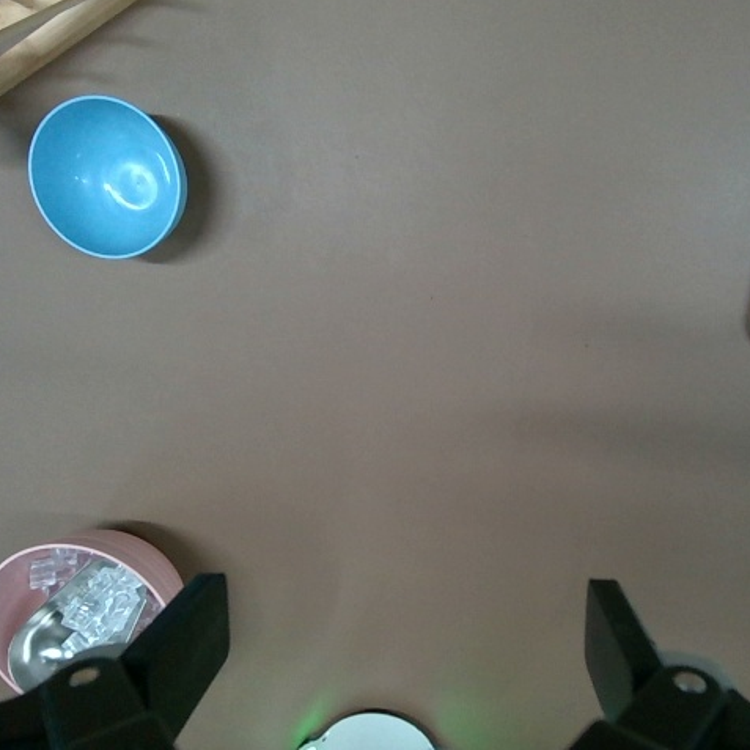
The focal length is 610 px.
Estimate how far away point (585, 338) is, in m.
0.595
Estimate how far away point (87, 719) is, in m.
0.096
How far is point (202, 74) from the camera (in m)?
0.551
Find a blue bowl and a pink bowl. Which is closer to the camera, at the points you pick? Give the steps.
Blue bowl: pixel (107, 176), depth ~ 56.4 cm
Pink bowl: pixel (7, 604), depth ~ 62.6 cm
Compare the depths: 56.4 < 62.6
Closer: blue bowl
